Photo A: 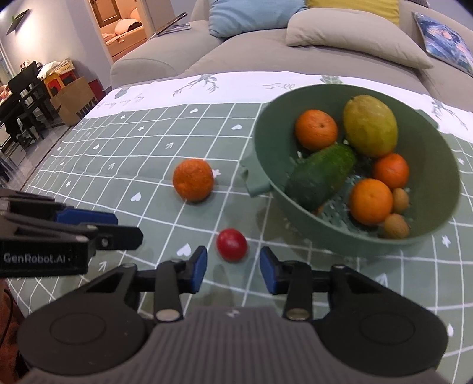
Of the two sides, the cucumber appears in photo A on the right.
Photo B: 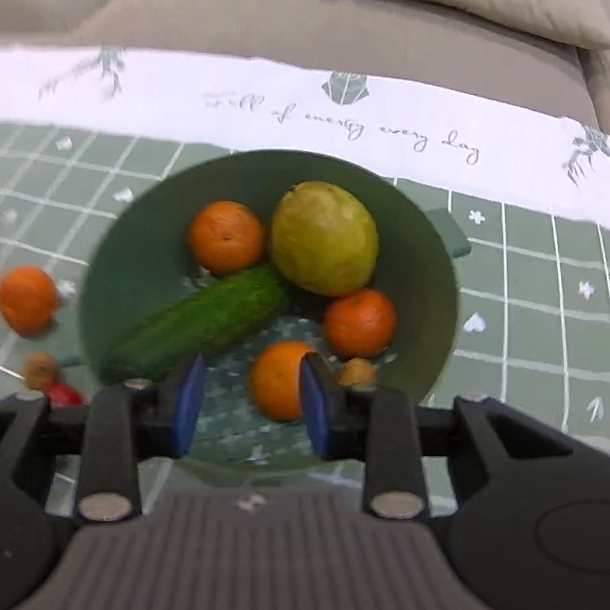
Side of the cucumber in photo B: left.
